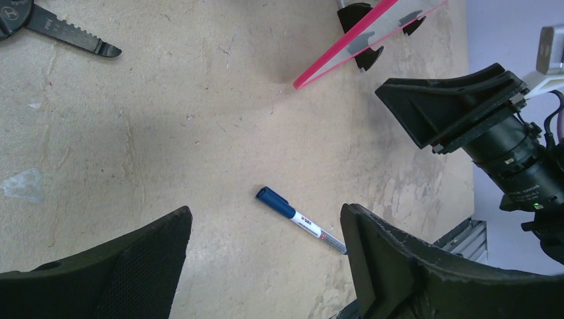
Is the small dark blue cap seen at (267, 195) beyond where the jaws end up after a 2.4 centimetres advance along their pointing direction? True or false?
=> True.
